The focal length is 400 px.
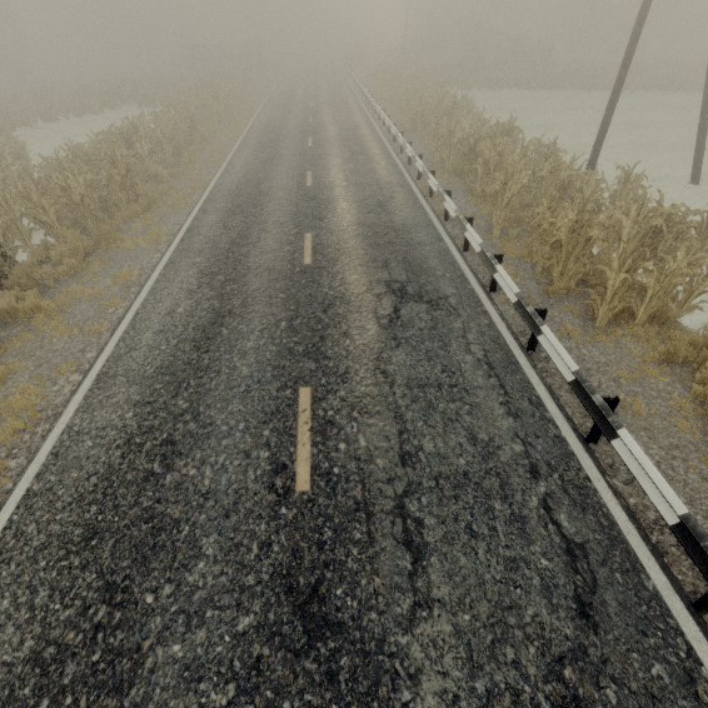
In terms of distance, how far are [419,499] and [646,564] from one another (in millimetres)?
2389

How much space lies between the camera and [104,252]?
10.9 meters

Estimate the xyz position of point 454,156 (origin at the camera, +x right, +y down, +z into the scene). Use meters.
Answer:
(3.94, -7.72, 15.39)

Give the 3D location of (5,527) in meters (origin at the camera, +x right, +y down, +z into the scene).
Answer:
(-4.11, 2.04, 4.80)

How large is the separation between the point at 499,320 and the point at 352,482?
4.45 metres

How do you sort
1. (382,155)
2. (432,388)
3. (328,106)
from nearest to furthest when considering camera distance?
(432,388) → (382,155) → (328,106)

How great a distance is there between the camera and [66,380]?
6.94 metres

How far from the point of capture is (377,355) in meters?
6.77

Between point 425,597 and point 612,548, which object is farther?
point 612,548

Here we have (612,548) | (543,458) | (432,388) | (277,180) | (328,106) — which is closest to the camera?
(612,548)

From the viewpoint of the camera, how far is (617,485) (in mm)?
5067

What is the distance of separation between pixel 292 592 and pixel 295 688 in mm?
746

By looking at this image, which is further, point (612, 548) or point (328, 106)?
point (328, 106)

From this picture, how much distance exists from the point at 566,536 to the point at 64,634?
16.9ft

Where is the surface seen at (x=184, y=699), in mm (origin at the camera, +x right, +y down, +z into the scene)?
(-1425, 2904, 3467)

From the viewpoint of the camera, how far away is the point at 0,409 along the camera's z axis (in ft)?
21.3

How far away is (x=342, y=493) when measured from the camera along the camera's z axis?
4.85m

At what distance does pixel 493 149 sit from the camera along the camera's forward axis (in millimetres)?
12716

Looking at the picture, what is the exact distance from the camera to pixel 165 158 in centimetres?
1800

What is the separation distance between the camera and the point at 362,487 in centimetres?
491

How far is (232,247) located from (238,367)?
15.9ft

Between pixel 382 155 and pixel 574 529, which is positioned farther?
pixel 382 155
